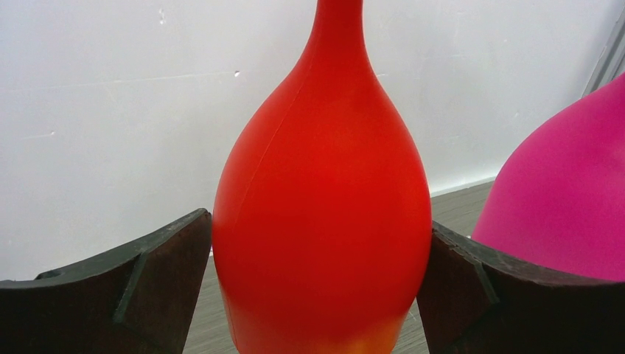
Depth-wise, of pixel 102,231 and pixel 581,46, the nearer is pixel 102,231.
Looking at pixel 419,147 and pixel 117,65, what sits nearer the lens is pixel 117,65.
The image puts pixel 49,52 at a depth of 28.9 centimeters.
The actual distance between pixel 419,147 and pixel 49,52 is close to 48.9 centimeters.
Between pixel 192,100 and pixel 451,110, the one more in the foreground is pixel 192,100.
